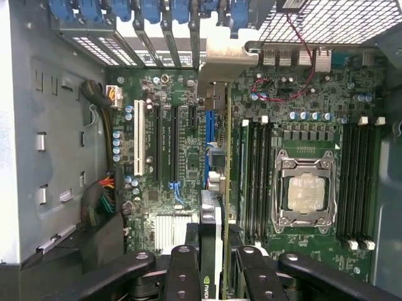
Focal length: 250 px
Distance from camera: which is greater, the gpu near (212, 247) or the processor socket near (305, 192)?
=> The processor socket
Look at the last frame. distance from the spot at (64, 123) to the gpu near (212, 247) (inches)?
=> 6.3 in
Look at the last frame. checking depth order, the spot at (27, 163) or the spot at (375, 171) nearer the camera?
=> The spot at (27, 163)
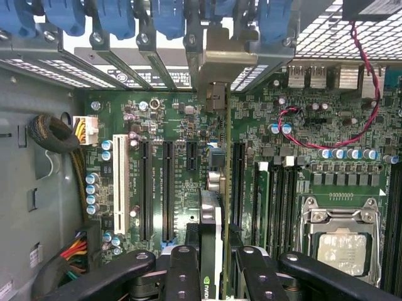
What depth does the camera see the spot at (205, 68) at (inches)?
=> 4.7 in
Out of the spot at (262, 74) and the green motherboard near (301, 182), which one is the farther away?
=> The green motherboard near (301, 182)
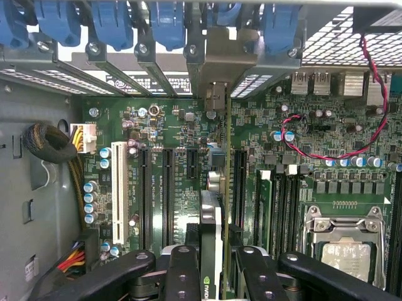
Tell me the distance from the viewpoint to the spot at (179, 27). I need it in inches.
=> 3.5 in
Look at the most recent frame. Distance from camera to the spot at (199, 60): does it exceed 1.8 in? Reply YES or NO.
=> YES
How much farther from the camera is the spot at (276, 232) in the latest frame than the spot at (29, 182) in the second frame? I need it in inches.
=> 2.4 in
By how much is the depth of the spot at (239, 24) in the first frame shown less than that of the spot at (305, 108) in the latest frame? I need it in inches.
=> 1.4 in
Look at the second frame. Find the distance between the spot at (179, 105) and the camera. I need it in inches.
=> 8.5 in
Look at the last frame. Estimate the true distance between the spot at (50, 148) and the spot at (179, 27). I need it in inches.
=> 4.6 in
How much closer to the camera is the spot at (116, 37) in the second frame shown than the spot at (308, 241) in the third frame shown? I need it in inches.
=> 4.7 in
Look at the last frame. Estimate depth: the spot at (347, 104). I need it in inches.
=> 8.2 in
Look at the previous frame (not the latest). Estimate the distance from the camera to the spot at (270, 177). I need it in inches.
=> 8.5 in
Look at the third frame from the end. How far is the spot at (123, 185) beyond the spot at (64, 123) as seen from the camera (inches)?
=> 3.4 in
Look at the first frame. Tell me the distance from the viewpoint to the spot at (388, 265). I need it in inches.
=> 11.1 in
